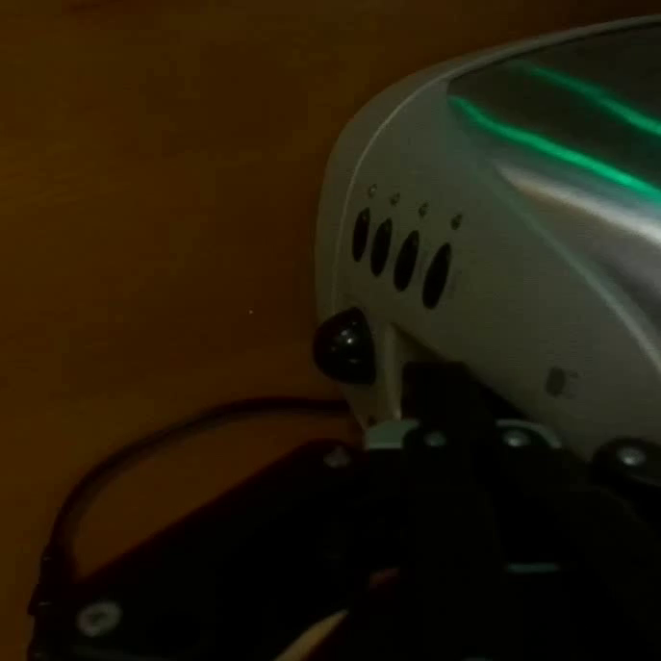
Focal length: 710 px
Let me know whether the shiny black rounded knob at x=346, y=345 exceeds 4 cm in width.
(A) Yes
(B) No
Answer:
(B) No
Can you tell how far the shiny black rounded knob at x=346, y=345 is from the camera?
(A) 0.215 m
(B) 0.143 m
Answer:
(A) 0.215 m
